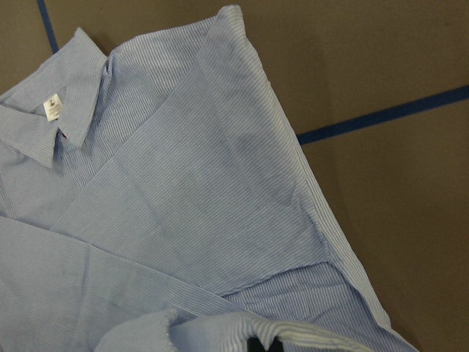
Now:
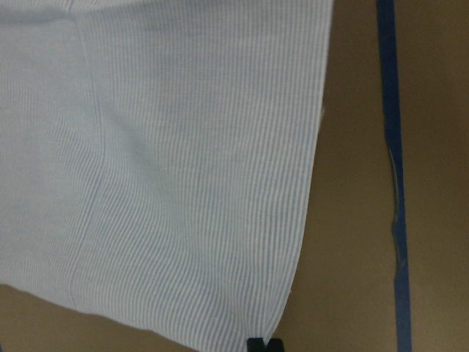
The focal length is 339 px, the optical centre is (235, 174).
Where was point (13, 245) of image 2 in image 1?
out of view
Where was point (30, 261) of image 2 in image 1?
out of view
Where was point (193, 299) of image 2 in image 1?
out of view
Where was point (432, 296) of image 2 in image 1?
out of view
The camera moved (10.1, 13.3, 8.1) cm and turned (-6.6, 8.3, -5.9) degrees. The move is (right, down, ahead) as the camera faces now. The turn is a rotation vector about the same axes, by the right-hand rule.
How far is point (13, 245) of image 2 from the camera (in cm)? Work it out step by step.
Same point in image 1: out of view, so can't triangulate
Depth by eye ~ 28.7 cm
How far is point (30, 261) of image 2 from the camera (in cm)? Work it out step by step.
Same point in image 1: out of view, so can't triangulate
Depth by eye ~ 28.1 cm
